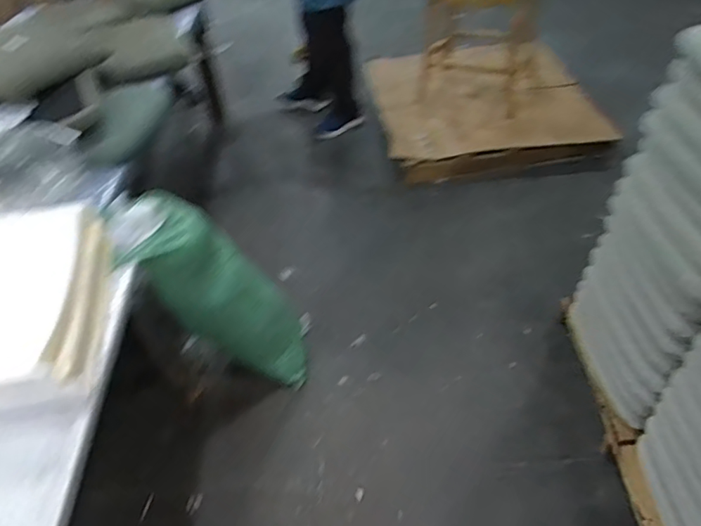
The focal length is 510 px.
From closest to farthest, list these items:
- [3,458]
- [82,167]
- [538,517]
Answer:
1. [3,458]
2. [538,517]
3. [82,167]

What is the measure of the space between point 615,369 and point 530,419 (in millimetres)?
310

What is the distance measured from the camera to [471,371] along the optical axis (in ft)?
5.31

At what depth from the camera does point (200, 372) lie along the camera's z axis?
161.6cm

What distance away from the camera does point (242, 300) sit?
5.217 feet

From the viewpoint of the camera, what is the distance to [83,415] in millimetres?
974

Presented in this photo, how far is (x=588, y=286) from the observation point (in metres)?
1.48

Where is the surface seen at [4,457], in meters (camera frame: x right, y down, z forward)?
(-0.609, 0.342, 0.899)

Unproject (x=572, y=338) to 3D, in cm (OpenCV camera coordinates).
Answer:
(70.2, 23.9, 161.2)

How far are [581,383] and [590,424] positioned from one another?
122 mm

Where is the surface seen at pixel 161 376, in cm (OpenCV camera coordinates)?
(-58.2, 34.9, 157.0)

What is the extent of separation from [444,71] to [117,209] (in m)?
1.69

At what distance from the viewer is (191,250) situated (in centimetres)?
142.8

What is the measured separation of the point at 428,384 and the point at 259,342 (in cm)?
55.0

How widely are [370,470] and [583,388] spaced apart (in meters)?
0.69

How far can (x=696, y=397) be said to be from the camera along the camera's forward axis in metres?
1.07

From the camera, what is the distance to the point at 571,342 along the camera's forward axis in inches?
64.47

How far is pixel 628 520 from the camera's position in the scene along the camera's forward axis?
4.255 ft

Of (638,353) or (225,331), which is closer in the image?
(638,353)

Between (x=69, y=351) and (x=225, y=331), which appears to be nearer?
(x=69, y=351)

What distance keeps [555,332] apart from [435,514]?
691 mm

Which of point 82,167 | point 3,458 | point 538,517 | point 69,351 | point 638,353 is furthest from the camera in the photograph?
point 82,167

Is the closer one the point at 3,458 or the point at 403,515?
the point at 3,458
